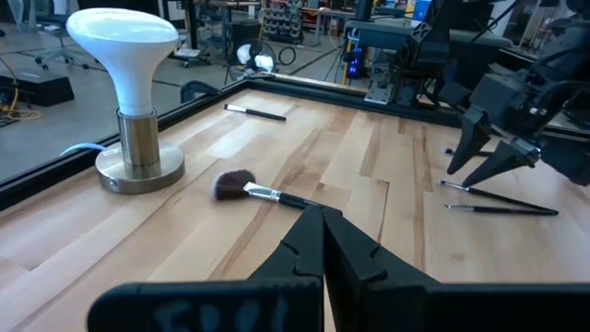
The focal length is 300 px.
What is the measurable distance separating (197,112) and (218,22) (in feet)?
14.414

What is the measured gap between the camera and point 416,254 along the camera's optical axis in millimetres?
288

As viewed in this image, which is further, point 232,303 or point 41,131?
point 41,131

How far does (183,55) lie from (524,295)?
4452 millimetres

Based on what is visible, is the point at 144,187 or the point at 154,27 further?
the point at 144,187

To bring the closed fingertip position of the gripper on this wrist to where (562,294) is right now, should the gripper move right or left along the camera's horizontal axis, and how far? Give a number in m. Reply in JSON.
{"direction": "right", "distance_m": 0.023}

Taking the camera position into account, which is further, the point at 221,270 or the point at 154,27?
the point at 154,27

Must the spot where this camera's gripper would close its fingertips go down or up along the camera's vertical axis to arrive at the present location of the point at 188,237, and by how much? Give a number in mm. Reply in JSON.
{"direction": "down", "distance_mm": 46}

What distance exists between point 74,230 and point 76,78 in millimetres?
3682

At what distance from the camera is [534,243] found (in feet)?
1.039

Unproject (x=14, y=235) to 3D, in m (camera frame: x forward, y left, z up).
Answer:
(0.263, 0.252, -0.059)

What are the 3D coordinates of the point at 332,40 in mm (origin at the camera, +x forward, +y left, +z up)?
(4989, -581, 2156)

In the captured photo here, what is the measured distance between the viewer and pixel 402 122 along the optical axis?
599 millimetres

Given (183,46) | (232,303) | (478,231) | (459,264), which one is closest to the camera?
(232,303)

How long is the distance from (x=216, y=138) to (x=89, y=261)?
0.836 feet

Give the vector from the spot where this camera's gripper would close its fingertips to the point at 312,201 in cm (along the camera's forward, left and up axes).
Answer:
(22.8, -0.7, -1.8)

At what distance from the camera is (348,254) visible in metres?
0.071

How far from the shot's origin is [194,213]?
31.2cm

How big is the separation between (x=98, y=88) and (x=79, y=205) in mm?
3289

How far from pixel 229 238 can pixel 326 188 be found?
0.142 meters

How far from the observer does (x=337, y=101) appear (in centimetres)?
65.9

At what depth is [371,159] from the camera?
0.451 m

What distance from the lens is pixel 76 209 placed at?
0.983 feet

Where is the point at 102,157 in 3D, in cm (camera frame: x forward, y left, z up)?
(34.6, 22.8, 1.3)

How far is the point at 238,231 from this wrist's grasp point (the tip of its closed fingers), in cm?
20.1

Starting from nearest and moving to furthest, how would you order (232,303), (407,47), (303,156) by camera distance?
1. (232,303)
2. (303,156)
3. (407,47)

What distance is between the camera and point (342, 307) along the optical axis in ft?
0.252
